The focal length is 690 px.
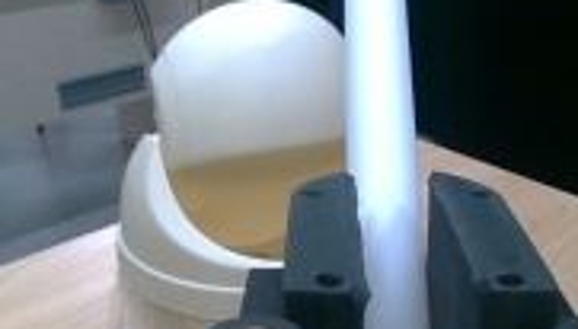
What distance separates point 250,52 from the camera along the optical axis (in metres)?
0.28

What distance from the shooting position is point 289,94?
280mm

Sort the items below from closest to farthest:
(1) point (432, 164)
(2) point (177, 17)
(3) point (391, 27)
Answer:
(3) point (391, 27), (1) point (432, 164), (2) point (177, 17)

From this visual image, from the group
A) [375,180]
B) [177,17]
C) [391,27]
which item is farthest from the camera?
[177,17]

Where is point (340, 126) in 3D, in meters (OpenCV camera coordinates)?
(0.022, -0.016, 0.291)

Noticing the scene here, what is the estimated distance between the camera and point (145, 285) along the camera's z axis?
278mm

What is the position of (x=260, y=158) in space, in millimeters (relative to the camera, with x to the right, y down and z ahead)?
(-11, -2, 280)

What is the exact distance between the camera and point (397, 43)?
0.502 ft

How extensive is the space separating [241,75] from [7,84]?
1344mm

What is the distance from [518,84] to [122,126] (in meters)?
1.43

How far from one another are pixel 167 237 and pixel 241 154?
44 millimetres

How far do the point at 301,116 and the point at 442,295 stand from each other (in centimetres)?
19.4

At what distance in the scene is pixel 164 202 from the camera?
0.27 metres

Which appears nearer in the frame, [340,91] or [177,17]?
[340,91]

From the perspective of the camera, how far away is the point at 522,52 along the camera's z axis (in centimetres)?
104.4

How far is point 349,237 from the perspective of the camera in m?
0.09

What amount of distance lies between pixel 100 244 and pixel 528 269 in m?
0.53

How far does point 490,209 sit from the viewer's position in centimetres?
9.3

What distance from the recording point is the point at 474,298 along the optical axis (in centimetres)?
7.6

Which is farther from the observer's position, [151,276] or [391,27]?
[151,276]

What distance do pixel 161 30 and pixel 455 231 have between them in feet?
5.37

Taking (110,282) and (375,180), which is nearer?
(375,180)

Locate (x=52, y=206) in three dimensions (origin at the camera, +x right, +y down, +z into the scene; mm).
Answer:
(-626, 112, 1863)
